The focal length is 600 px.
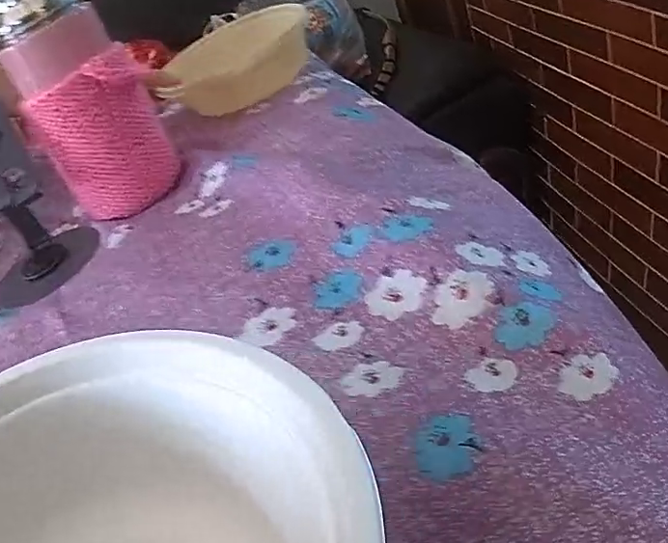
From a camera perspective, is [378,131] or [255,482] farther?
[378,131]

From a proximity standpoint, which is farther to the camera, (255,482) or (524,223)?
(524,223)

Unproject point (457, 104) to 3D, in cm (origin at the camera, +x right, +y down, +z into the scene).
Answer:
(22.5, -31.3, 104.6)

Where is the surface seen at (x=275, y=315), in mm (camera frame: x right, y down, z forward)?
(-25, 19, 257)

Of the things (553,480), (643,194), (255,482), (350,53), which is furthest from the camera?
(350,53)

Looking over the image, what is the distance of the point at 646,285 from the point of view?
3.032ft

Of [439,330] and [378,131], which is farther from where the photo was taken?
[378,131]

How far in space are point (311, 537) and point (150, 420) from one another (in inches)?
2.48

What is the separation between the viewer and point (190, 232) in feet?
1.098

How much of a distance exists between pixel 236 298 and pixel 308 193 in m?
0.076

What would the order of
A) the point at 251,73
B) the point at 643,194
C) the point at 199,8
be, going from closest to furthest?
the point at 251,73
the point at 643,194
the point at 199,8

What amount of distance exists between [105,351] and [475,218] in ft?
0.605

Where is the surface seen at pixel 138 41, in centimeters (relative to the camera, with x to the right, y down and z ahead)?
(-36.4, -47.9, 108.1)

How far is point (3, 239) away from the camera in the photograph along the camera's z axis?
0.440m

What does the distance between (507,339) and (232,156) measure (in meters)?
0.253

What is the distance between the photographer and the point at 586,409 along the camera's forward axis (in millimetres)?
178

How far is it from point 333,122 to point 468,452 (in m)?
0.265

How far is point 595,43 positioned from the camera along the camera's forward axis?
31.65 inches

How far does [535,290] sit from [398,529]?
0.112 meters

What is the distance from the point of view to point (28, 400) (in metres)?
0.154

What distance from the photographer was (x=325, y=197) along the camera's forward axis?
0.306 meters

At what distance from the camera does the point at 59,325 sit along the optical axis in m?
0.308

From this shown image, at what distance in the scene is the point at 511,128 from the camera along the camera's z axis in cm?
109.9
